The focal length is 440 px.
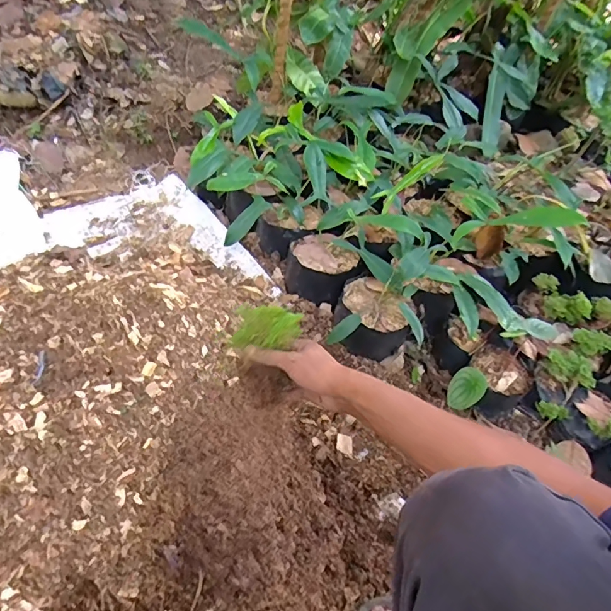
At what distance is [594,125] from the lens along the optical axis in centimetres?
150.6

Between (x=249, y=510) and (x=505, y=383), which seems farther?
(x=505, y=383)

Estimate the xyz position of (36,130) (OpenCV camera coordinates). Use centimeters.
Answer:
(-75.9, -49.3, 124.7)

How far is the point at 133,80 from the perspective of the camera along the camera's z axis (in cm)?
138.8

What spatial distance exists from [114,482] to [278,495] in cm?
23.6

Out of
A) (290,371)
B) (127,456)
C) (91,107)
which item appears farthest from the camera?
(91,107)

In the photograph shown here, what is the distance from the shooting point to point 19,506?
59.8cm

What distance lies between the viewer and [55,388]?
25.47 inches

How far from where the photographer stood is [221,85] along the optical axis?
1488mm

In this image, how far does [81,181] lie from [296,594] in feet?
3.765

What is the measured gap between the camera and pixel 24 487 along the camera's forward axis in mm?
600

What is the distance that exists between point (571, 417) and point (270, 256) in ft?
2.362

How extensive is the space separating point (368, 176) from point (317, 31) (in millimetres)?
425

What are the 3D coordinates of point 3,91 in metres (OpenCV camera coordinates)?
(-0.805, -0.570, 1.179)

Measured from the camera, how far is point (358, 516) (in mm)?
754

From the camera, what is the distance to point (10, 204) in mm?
1086

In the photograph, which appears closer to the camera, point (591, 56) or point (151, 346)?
point (151, 346)

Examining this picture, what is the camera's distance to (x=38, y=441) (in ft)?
1.971

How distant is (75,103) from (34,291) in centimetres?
82.7

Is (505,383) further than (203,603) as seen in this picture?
Yes

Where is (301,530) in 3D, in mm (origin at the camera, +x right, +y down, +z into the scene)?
(-6, 338, 664)

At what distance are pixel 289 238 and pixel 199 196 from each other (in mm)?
358

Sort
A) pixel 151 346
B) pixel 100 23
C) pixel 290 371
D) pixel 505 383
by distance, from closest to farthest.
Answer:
pixel 290 371, pixel 151 346, pixel 505 383, pixel 100 23
